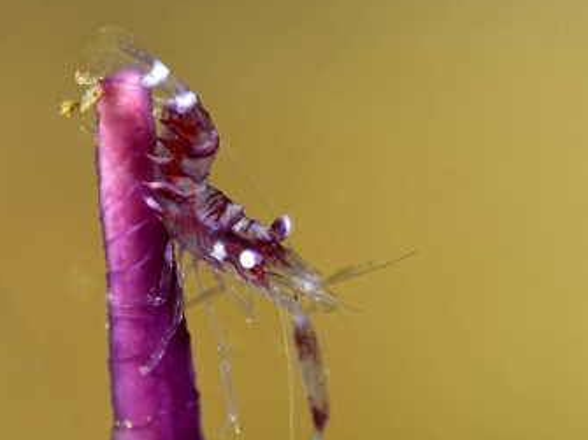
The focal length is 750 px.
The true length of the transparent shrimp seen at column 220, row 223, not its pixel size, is twenty-five millimetres.
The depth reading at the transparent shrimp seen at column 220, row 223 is forty-two millimetres.
